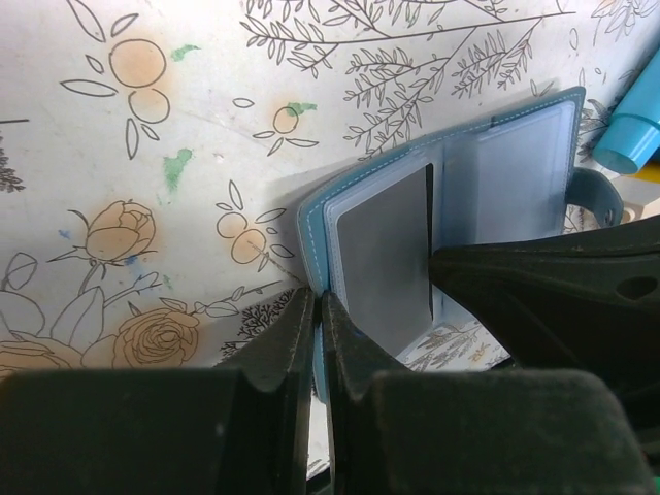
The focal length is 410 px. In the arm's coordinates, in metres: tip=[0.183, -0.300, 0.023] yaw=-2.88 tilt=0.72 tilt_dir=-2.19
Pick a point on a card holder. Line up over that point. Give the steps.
Card holder: pixel (493, 179)
Going straight down, the gripper lands at: (317, 300)
Offset right in the image ≈ 0.083 m
Offset up in the image ≈ 0.035 m
Image right, in the arm's axes = (cos(yaw), sin(yaw)) = (cos(-2.88), sin(-2.88)) = (-0.966, -0.259)
Image up, in the arm's axes = (-sin(yaw), cos(yaw)) = (0.259, -0.966)
Move = offset right × image right + offset up × image up = 0.083 × (-0.966, -0.259) + 0.035 × (0.259, -0.966) = (-0.071, -0.055) m
New position = tip + move = (0.183, -0.300) + (-0.071, -0.055) = (0.112, -0.355) m
Length of the move = √((-0.071)² + (-0.055)²) = 0.090 m
Already lined up (within 0.02 m)? 0.090 ≥ 0.02, so no
